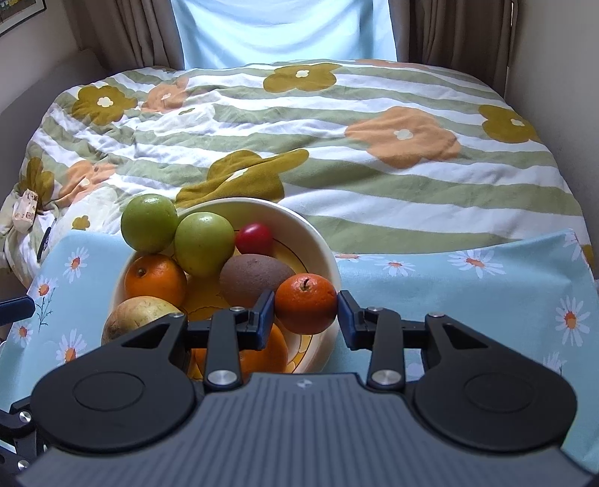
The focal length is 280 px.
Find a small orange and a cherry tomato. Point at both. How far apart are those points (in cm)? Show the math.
Small orange: pixel (306, 304), depth ≈ 12.9 cm
Cherry tomato: pixel (255, 233), depth ≈ 23.4 cm
Offset across the image ≈ 5.2 cm
Depth offset = 23.4 - 12.9 = 10.5 cm
Distance = √(offset across the image² + depth offset²) = √(5.2² + 10.5²) = 11.7 cm
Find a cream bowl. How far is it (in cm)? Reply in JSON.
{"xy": [322, 243], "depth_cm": 21.7}
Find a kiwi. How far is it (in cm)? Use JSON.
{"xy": [255, 275], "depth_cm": 20.1}
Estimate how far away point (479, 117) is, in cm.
68.3
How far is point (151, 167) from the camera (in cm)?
71.9
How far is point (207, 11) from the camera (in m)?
1.07
